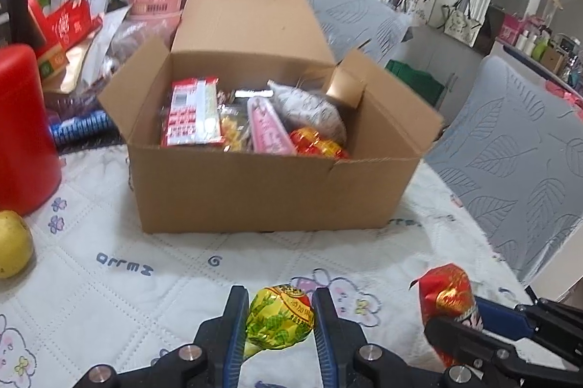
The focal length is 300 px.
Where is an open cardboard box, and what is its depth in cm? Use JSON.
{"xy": [268, 189], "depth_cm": 21.8}
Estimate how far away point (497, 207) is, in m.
0.523
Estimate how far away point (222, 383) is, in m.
0.071
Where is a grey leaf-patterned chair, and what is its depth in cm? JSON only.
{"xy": [528, 175], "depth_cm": 47.2}
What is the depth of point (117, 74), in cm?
18.6
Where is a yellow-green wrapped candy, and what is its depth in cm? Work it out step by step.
Location: (278, 318)
Edges: (264, 287), (282, 349)
Size in pixels = sqrt((282 - 264)^2 + (349 - 287)^2) = 65 px
True size: about 2.4 cm
Depth = focal length * true size / size in pixels = 300 * 2.4 / 65 = 11.1 cm
